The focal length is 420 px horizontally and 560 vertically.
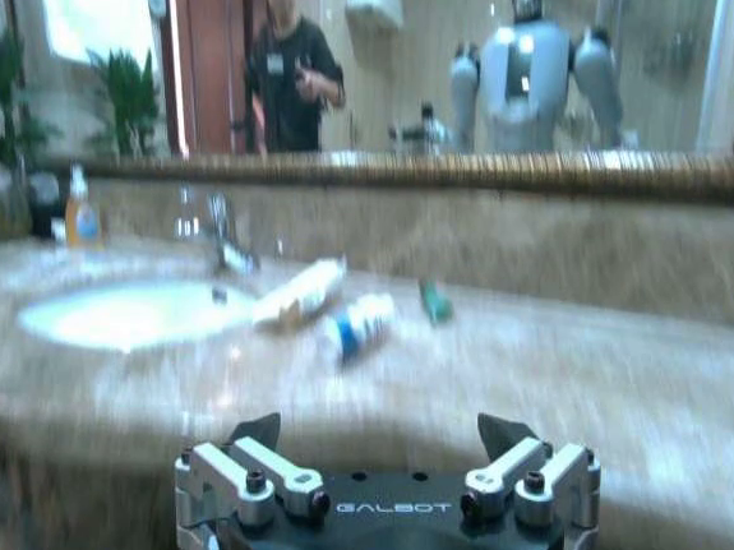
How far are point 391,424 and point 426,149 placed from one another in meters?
1.106

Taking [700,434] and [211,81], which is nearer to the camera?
[700,434]

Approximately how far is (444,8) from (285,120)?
159.3 cm

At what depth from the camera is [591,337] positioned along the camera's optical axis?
569 millimetres

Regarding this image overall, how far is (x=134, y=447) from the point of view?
0.415 metres

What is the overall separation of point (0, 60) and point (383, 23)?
2175 mm

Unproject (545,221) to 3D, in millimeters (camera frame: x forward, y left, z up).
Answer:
(665, -283, 63)

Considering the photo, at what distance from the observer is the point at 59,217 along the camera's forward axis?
1.185 metres

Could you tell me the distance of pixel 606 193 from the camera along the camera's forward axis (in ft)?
2.083

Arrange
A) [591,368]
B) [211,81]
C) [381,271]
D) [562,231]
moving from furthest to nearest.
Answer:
[211,81], [381,271], [562,231], [591,368]

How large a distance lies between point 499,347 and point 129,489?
1.486 ft

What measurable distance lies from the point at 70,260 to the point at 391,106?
101.48 inches

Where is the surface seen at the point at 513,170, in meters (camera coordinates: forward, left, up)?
(0.680, -0.238, 0.127)

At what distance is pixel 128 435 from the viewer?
414 mm

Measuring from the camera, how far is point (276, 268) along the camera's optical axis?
0.886 metres

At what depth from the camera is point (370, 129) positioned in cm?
305.9

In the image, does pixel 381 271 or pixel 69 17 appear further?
pixel 69 17

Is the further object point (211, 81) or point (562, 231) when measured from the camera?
point (211, 81)

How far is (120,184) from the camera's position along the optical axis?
3.799 feet

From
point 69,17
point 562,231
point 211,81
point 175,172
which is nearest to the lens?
point 562,231

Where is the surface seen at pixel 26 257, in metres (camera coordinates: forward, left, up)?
(0.980, 0.825, 0.032)

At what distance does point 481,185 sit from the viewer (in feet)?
2.313

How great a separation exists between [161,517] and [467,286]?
53.1cm
